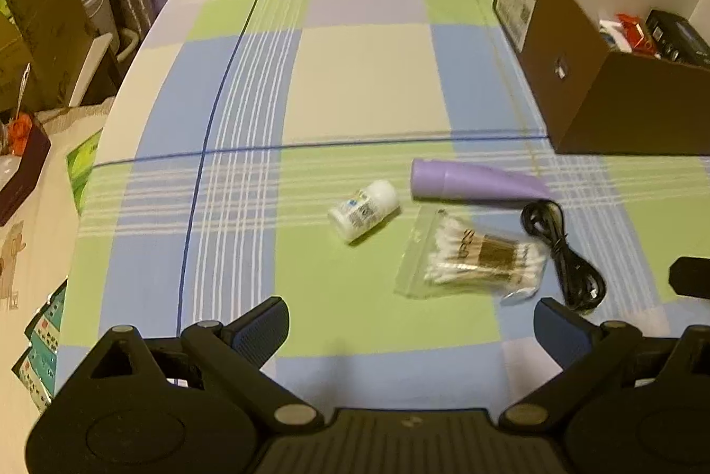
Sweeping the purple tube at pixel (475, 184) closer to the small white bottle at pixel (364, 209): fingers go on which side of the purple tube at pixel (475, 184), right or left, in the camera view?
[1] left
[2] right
2

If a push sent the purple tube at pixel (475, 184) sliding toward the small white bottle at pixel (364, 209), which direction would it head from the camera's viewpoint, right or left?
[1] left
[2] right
1

